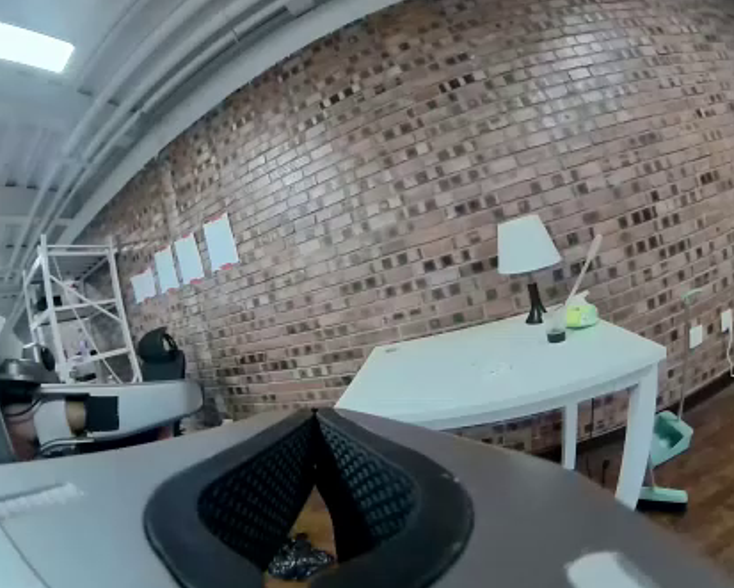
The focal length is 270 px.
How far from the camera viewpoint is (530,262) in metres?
0.803

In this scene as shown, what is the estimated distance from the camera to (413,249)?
1114 mm

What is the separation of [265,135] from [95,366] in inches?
107.84

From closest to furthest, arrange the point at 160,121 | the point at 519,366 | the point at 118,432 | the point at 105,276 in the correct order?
the point at 118,432 → the point at 519,366 → the point at 160,121 → the point at 105,276

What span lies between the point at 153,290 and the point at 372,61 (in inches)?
77.32

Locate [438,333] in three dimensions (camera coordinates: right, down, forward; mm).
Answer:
(298, 163, 1129)

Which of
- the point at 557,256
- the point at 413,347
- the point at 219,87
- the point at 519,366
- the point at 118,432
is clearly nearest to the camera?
the point at 118,432

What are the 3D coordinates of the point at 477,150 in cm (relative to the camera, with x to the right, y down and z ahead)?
(46.9, -57.7, 100.6)

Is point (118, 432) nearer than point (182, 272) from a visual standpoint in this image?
Yes

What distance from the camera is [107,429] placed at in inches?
3.73

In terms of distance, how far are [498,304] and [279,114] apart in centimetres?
137.2

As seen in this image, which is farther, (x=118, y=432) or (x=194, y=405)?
(x=194, y=405)

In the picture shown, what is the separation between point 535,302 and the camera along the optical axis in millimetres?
888

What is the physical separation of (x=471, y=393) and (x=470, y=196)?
0.777 m

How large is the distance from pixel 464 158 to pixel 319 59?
2.982 feet

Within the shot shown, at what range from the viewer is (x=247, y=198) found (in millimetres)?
1260

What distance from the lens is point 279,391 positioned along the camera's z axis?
4.398ft

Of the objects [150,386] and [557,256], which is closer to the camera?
[150,386]

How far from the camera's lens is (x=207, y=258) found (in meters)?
1.367

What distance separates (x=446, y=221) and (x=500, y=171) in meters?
0.301

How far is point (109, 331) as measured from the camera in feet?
5.575

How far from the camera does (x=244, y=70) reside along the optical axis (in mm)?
1163

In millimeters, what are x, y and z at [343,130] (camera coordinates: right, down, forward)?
(-86, -753, 1113)
